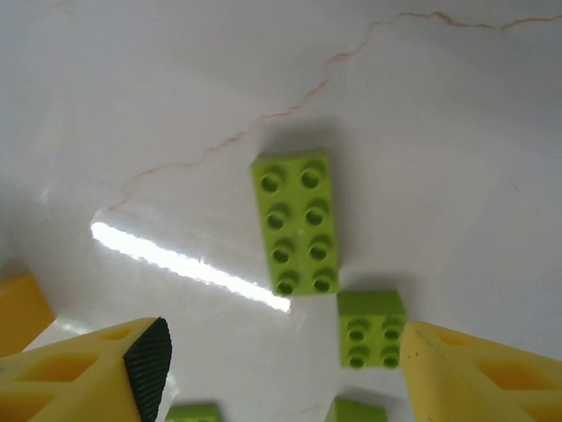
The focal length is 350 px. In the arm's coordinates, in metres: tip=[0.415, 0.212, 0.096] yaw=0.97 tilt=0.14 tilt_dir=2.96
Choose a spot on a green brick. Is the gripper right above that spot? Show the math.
Green brick: pixel (291, 182)
Going straight down, the gripper lands at: (291, 243)
Offset right in the picture ≈ 0.000 m
Offset up in the picture ≈ 0.027 m
Picture right, in the arm's axes = (cos(yaw), sin(yaw)) = (cos(0.97), sin(0.97)) = (0.565, 0.825)
Picture up, in the arm's axes = (-sin(yaw), cos(yaw)) = (-0.825, 0.565)
Move = offset right * picture right + offset up * picture up = 0.000 * (0.565, 0.825) + 0.027 * (-0.825, 0.565) = (-0.022, 0.015) m
Goal = tip + move = (0.415, 0.212) + (-0.022, 0.015) = (0.393, 0.227) m
Distance to move = sqrt((-0.022)^2 + 0.015^2) = 0.027 m
Lined up (within 0.02 m)? 0.027 >= 0.02, so no
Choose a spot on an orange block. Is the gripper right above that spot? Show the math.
Orange block: pixel (26, 314)
Going straight down, the gripper lands at: (291, 243)
Offset right in the picture ≈ -0.142 m
Offset up in the picture ≈ -0.053 m
Picture right, in the arm's axes = (cos(yaw), sin(yaw)) = (cos(0.97), sin(0.97)) = (0.565, 0.825)
Picture up, in the arm's axes = (-sin(yaw), cos(yaw)) = (-0.825, 0.565)
Move = offset right * picture right + offset up * picture up = -0.142 * (0.565, 0.825) + (-0.053) * (-0.825, 0.565) = (-0.037, -0.147) m
Goal = tip + move = (0.415, 0.212) + (-0.037, -0.147) = (0.378, 0.065) m
Distance to move = sqrt((-0.037)^2 + (-0.147)^2) = 0.152 m
Lined up (within 0.02 m)? 0.152 >= 0.02, so no
